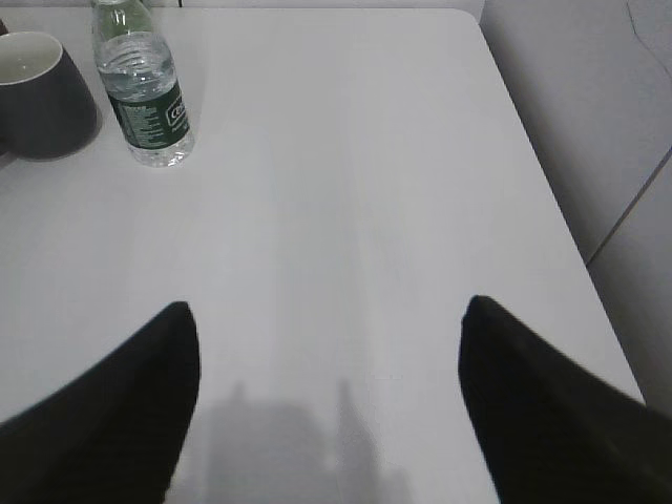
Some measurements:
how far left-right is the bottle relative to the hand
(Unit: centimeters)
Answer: left: 14.4 cm
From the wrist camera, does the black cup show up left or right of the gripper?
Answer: left
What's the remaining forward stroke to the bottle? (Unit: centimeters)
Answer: 31.4 cm
